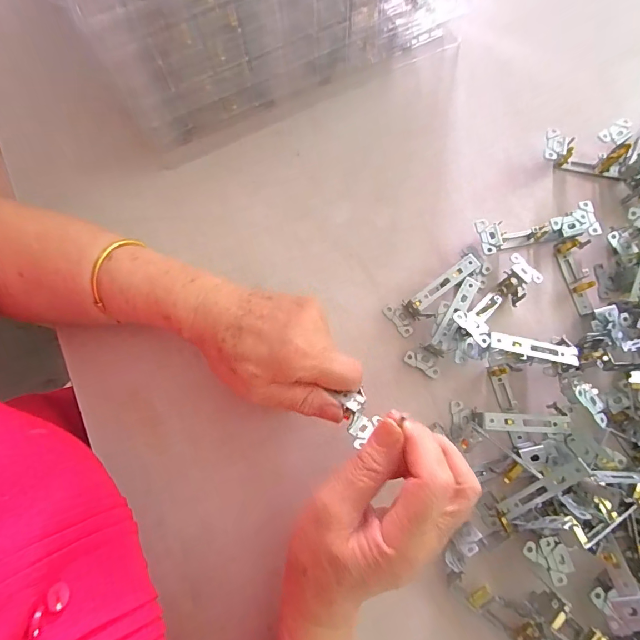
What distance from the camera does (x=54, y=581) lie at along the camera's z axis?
0.627ft

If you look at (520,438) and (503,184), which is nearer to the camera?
(520,438)

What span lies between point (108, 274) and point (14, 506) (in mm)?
158

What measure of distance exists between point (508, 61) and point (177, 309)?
0.427 meters

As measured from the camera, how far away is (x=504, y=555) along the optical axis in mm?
292

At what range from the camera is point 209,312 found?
0.276 meters

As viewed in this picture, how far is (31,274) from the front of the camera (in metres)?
0.289

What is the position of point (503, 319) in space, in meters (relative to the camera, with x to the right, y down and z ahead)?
(0.163, 0.000, 0.341)

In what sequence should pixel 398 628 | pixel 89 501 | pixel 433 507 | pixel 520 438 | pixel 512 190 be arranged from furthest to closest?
pixel 512 190
pixel 520 438
pixel 398 628
pixel 89 501
pixel 433 507

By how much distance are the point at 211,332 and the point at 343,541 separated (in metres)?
0.157

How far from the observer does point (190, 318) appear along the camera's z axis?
27.6 cm

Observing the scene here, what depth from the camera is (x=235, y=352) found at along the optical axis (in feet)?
0.852

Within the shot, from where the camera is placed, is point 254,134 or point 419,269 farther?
point 254,134

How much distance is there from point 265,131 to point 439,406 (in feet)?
1.044

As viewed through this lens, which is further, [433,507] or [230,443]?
[230,443]

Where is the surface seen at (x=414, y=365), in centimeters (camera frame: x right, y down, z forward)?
(8.2, 4.0, 33.3)

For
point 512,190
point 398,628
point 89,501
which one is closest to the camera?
point 89,501

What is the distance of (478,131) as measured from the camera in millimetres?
398

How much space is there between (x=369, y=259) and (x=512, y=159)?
0.179 meters

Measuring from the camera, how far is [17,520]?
189 mm

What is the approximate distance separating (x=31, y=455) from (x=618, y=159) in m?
0.526

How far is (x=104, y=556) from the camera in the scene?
216 millimetres

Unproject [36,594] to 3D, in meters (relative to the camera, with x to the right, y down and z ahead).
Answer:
(-0.133, 0.129, 0.178)
